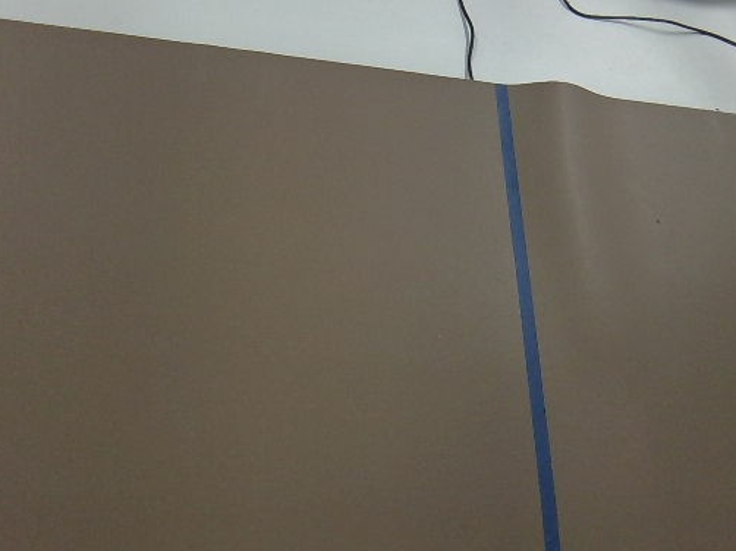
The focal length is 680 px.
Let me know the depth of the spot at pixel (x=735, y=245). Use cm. Somewhere near 53.0 centimetres.
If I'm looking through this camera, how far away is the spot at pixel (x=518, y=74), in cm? It's 69.6 centimetres away.
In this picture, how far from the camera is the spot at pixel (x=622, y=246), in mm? Roughly 508 millimetres from the viewpoint.
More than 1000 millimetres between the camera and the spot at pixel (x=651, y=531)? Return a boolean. false
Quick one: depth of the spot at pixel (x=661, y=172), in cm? That's 54.4 centimetres.
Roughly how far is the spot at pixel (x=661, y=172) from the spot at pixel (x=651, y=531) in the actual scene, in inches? Looks like 10.9 inches.
